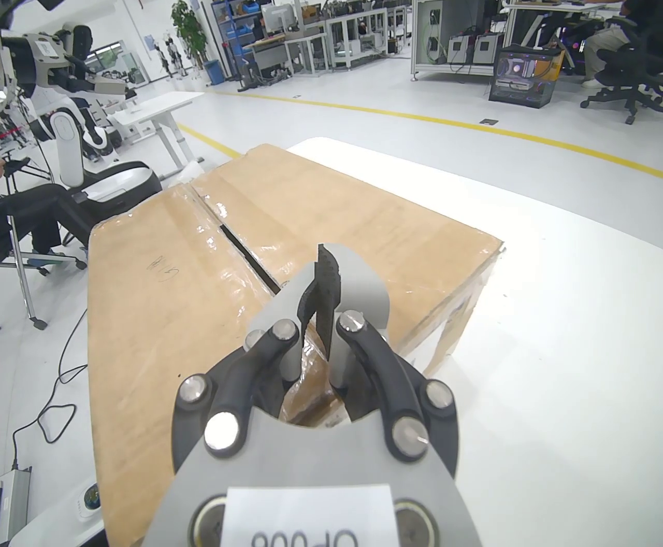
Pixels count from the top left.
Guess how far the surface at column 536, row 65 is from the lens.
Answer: 181.7 cm.
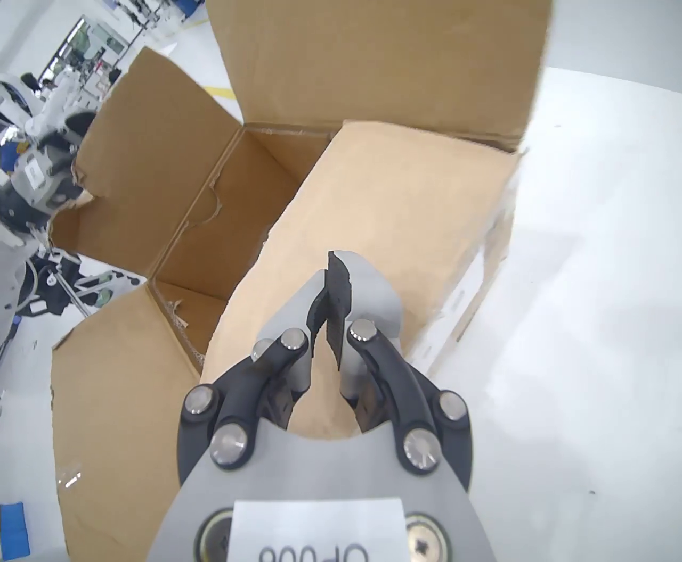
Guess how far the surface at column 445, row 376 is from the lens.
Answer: 25.4 cm.
